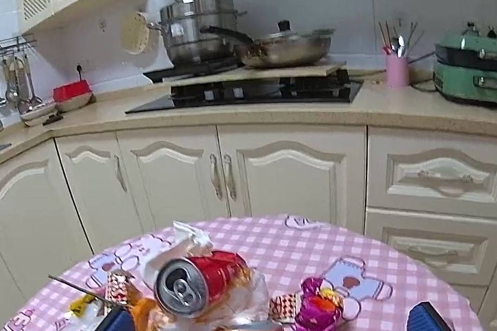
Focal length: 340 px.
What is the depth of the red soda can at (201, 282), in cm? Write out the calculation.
True span ≈ 4.7 cm
Opposite edges: (182, 258), (215, 300)
Apparent span = √((215 - 182)² + (300 - 258)²) = 53 px
Depth = focal length × true span / apparent span = 340 × 4.7 / 53 = 30.2 cm
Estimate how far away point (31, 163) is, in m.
1.085
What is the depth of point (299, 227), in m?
0.482
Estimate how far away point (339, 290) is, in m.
0.360
